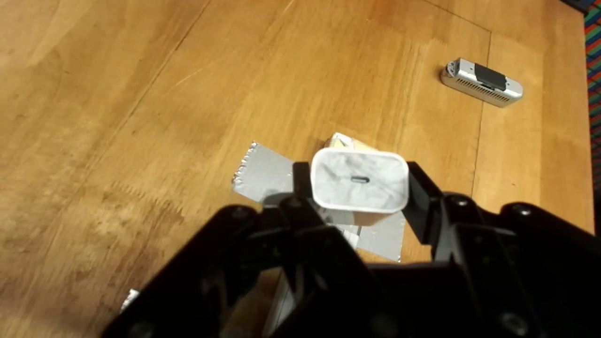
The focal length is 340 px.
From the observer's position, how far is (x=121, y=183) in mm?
260

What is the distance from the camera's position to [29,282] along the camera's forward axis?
0.223 metres

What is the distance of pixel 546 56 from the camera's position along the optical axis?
465 millimetres

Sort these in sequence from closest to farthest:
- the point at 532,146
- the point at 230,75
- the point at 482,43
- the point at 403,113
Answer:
the point at 230,75 → the point at 403,113 → the point at 532,146 → the point at 482,43

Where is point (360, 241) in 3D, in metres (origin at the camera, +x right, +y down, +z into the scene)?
(0.050, 0.061, 0.294)

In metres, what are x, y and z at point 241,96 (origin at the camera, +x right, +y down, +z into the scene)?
(-0.056, -0.068, 0.317)

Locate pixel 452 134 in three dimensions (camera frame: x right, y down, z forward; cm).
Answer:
(16.1, -3.9, 36.8)

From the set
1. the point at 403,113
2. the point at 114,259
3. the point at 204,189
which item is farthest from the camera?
the point at 403,113

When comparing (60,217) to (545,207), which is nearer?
(60,217)

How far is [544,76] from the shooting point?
44.6cm

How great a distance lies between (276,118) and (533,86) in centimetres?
34.0

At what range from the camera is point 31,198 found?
24.1cm

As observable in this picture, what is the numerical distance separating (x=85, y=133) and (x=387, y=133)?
10.47 inches

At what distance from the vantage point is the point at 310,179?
15.3 centimetres

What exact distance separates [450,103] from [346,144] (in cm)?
16.7

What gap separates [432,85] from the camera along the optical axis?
15.27 inches

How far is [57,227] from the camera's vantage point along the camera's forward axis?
23.8 cm

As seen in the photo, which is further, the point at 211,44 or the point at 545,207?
the point at 545,207

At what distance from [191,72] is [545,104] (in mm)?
416

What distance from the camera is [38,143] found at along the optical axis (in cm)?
25.5

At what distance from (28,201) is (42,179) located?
0.017 meters

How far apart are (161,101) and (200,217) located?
10.8 cm
